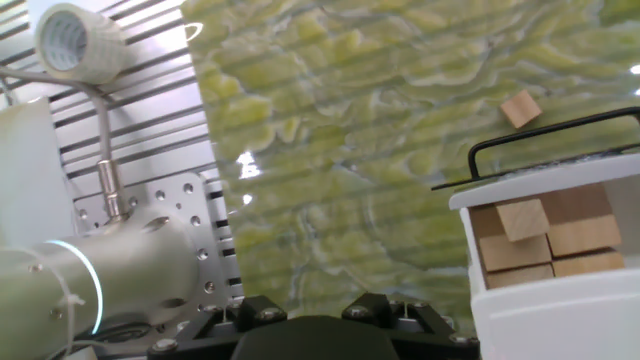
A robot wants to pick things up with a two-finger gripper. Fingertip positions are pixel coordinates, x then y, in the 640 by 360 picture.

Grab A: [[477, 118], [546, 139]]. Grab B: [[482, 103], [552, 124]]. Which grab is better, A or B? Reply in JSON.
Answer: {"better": "B", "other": "slips"}

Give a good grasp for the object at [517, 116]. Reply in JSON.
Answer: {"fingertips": [[496, 125], [539, 97]]}

